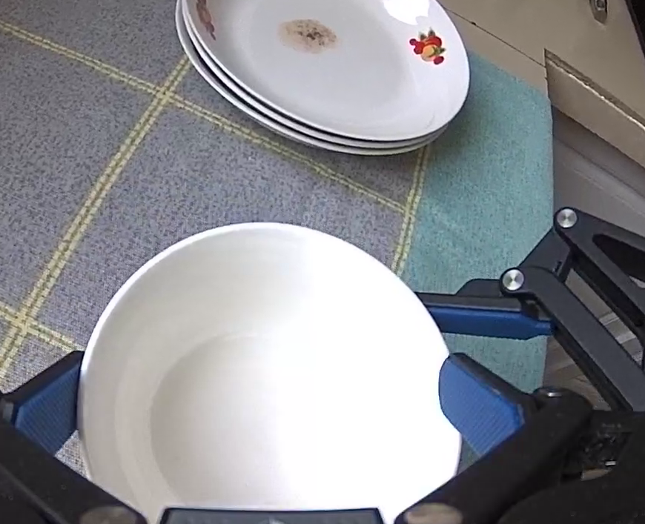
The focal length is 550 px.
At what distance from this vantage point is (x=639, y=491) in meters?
0.062

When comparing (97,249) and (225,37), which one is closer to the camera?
(97,249)

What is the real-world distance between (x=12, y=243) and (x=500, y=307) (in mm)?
211

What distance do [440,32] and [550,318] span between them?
25.3 centimetres

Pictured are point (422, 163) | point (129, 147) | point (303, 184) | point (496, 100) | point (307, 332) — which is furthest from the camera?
point (496, 100)

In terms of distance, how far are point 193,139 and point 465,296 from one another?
182 mm

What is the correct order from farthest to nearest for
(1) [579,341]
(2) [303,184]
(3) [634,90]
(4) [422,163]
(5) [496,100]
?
(3) [634,90] > (5) [496,100] > (4) [422,163] > (2) [303,184] > (1) [579,341]

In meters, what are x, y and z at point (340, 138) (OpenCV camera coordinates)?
(0.010, -0.062, 0.273)

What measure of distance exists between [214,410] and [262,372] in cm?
1.8

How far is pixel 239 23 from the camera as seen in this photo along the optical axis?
1.011 feet

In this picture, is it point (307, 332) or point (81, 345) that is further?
point (81, 345)

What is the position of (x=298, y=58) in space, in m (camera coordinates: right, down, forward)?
(-0.013, -0.121, 0.315)

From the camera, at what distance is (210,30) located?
28.6cm

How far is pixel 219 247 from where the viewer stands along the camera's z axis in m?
0.152

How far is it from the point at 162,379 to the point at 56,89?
0.671ft

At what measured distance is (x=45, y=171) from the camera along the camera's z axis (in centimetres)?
25.0

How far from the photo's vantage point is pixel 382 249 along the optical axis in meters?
0.305

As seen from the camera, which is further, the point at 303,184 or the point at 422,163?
the point at 422,163

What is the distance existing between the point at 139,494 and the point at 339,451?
0.058 meters

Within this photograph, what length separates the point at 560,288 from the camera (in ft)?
0.511

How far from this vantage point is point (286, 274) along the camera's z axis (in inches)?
6.47

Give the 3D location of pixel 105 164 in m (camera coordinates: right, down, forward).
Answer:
(-0.110, -0.049, 0.264)

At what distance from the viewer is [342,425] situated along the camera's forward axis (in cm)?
15.8
